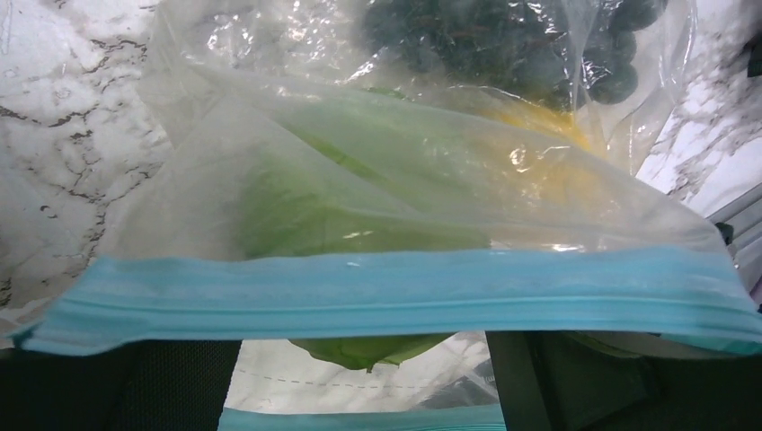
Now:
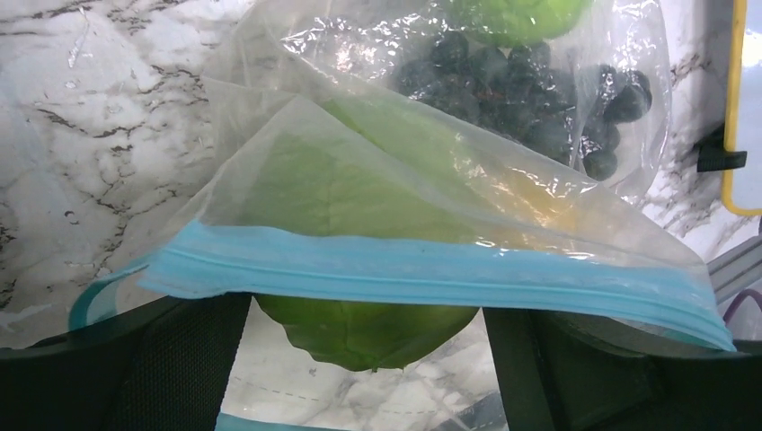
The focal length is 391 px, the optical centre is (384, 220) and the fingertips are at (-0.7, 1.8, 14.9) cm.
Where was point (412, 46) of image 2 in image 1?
out of view
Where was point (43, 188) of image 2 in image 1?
[12, 185]
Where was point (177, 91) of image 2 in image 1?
[125, 65]
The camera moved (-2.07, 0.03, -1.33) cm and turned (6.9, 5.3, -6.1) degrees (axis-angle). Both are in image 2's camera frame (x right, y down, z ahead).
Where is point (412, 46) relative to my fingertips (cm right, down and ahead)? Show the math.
Match in image 1: out of view, so can't triangulate
Depth ≈ 18.2 cm
Right of the camera = (x - centre x) * depth / focal length = (412 - 384) * 18.2 / 391 = 1.3 cm
Down from the camera = (y - centre y) * depth / focal length = (46 - 220) * 18.2 / 391 = -8.1 cm
Offset = (right, down, depth) - fingertips = (1.3, -8.1, 18.2) - (-0.7, 1.8, 14.9) = (2.0, -9.9, 3.3) cm
Between the fingers? no
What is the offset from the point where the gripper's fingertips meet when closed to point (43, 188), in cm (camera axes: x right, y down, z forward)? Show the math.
Match in image 1: (12, 185)
Lens distortion: small
With the camera's turn undone = (12, 185) rotated by (-6.9, -5.3, 6.1) degrees = (-55, 186)
Disparity in x = -55 - 43 = -98 px
Pixels from centre = -55 - 384 = -439 px
Depth = (focal length * move right - pixels from centre * move ahead) / disparity = (391 * (-2.07) - (-439) * (-1.33)) / (-98) = (-809.37 - 583.87) / (-98) = -1393.24 / (-98) = 14.2 cm
Right of the camera ≈ -12.6 cm
Down from the camera ≈ -1.2 cm
Offset = (right, down, depth) - fingertips = (-12.6, -1.2, 14.2) - (-0.7, 1.8, 14.9) = (-11.9, -3.0, -0.7) cm
Between the fingers? no
